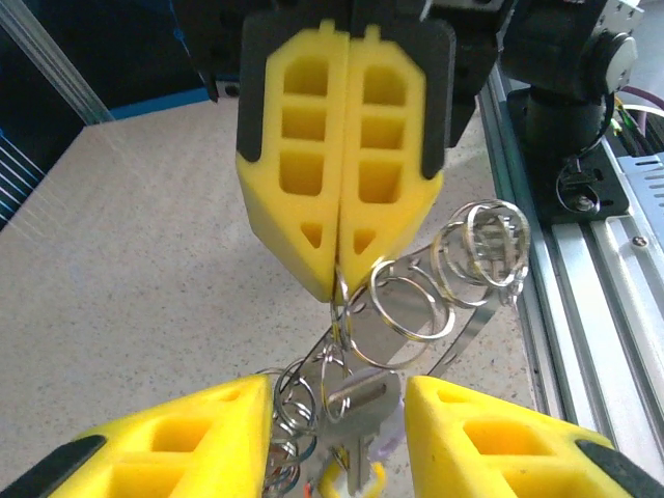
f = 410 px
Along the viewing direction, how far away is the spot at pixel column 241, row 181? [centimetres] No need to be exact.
10

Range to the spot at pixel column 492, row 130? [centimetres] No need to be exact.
45

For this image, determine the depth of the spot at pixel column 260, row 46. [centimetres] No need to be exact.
10

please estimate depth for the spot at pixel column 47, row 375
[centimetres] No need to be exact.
41

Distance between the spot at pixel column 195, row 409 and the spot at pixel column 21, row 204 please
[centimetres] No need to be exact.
77

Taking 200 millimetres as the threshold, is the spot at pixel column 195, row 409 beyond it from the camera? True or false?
false

